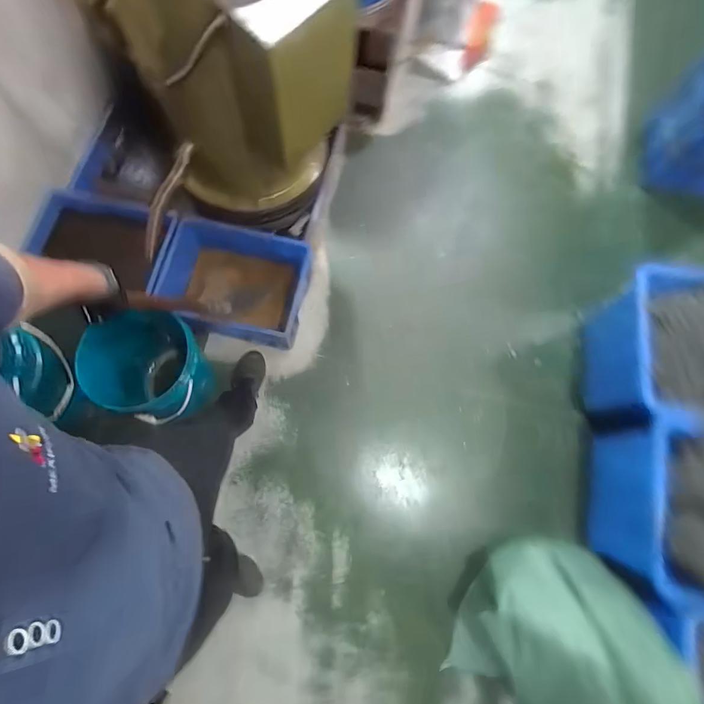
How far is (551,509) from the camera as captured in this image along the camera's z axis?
119.1cm

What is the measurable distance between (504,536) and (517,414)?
1.253 feet

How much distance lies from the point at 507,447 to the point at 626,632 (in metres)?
0.519

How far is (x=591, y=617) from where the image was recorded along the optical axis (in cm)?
99.5

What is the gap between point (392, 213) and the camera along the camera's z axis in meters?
1.572

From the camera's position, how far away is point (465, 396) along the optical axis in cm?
135.0

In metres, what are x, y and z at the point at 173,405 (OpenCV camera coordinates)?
(-0.504, 0.152, 1.081)

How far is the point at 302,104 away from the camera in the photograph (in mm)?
928

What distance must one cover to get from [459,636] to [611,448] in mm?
738

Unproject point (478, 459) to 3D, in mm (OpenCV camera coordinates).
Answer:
(419, 360, 1309)

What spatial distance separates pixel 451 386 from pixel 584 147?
1347mm

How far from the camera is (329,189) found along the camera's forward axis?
4.963 feet

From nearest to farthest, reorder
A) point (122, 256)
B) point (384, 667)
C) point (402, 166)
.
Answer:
1. point (384, 667)
2. point (122, 256)
3. point (402, 166)

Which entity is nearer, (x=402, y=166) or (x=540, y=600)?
(x=540, y=600)

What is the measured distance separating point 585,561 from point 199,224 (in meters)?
1.549

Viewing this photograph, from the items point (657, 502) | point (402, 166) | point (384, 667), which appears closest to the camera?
point (657, 502)

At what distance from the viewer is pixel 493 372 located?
136.1cm

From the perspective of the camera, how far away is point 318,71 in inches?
34.46

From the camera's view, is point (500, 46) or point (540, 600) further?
point (500, 46)

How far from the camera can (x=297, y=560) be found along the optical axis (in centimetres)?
122.1

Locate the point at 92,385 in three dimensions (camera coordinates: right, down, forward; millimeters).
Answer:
(-760, 100, 1114)

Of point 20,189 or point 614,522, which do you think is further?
point 20,189

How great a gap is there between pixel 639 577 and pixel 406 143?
1.655m
